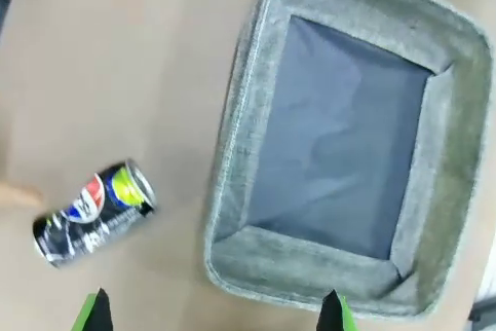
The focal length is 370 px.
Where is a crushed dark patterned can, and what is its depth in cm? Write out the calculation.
Position in the image: (92, 215)
Endpoints: (79, 195), (110, 239)
Apparent size = sqrt((110 - 79)**2 + (239 - 195)**2) = 54 px
True size ~ 4.6 cm
Distance = focal length * true size / apparent size = 370 * 4.6 / 54 = 31.5 cm
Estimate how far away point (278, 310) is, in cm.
35.8
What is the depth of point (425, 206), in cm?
33.2
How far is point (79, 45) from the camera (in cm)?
32.7
